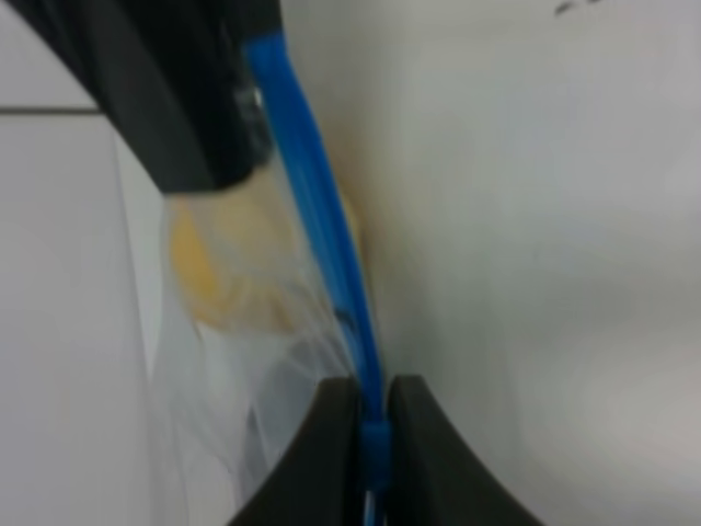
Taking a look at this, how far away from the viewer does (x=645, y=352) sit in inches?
6.74

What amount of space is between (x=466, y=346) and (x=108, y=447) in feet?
1.129

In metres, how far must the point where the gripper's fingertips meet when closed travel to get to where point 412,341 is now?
0.105

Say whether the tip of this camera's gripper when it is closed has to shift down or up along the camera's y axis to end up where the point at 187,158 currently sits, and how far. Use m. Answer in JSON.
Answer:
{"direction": "up", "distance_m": 0.047}

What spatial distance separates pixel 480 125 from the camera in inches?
7.76

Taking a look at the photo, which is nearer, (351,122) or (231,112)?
(231,112)

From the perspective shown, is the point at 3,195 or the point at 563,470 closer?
the point at 563,470

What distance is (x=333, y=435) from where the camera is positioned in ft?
0.322

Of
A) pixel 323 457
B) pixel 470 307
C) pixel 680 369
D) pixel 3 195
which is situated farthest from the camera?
pixel 3 195

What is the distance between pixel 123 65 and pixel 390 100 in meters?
0.135

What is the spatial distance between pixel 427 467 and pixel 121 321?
1.371 ft

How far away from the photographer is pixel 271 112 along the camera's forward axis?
4.07 inches

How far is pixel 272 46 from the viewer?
9.8cm

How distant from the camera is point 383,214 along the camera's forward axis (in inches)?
9.02

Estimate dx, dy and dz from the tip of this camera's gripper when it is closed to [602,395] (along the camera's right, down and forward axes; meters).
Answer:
(0.063, 0.004, 0.057)

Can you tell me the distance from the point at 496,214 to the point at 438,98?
41 mm

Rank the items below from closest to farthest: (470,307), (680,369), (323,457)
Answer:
(323,457) < (680,369) < (470,307)

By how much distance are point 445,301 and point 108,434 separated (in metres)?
0.339

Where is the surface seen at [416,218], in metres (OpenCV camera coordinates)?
(0.020, -0.016, 0.219)

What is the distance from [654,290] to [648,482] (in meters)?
0.051

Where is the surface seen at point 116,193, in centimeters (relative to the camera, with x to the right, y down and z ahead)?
(-16.7, -5.1, 46.4)

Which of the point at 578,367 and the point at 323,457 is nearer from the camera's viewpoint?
the point at 323,457

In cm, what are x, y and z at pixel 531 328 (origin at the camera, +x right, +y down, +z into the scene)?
(5.1, 1.8, 19.4)

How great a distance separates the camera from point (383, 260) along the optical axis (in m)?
0.232

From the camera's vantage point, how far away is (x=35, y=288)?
440 mm

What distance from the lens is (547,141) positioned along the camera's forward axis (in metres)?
0.183

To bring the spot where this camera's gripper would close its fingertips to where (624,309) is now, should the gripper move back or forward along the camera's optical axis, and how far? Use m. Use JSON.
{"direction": "forward", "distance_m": 0.050}
